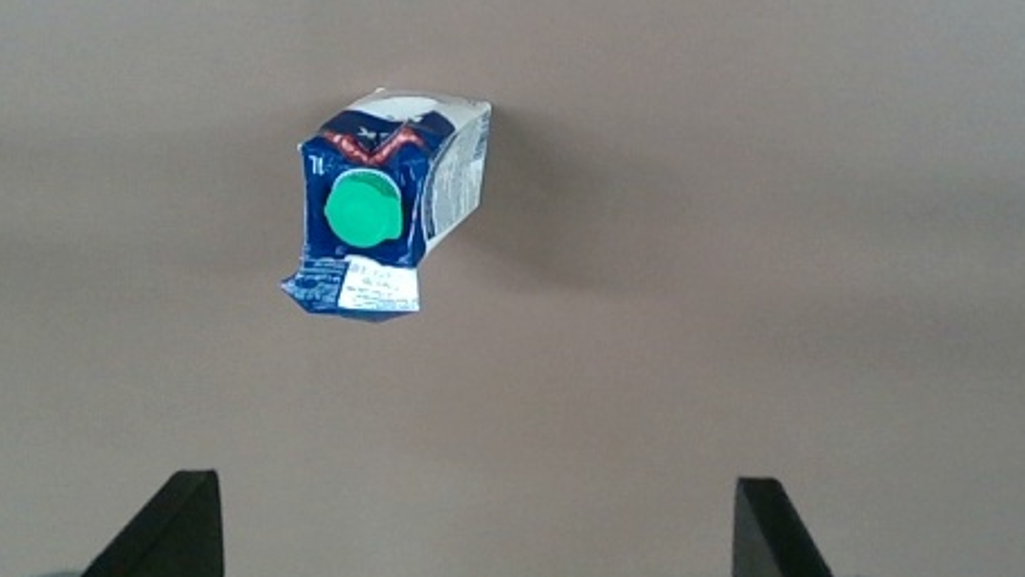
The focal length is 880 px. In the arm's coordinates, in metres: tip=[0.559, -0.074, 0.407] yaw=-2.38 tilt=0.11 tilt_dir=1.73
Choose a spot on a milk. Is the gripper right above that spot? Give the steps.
Milk: pixel (381, 206)
Going straight down, the gripper lands at: (558, 146)
Error right in the image: about -0.069 m
Error up in the image: about 0.007 m, ignoring height (the point only appears below the landing spot because of the viewpoint)
Image right, in the arm's axes = (cos(yaw), sin(yaw)) = (cos(-2.38), sin(-2.38)) = (-0.724, -0.690)
Image up, in the arm's axes = (-sin(yaw), cos(yaw)) = (0.690, -0.724)
Move = error right * image right + error up * image up = -0.069 * (-0.724, -0.690) + 0.007 * (0.690, -0.724) = (0.055, 0.043) m
Goal = tip + move = (0.559, -0.074) + (0.055, 0.043) = (0.614, -0.031) m
Length of the move = sqrt(0.055^2 + 0.043^2) = 0.070 m
Lined up (within 0.02 m)? 0.070 >= 0.02, so no
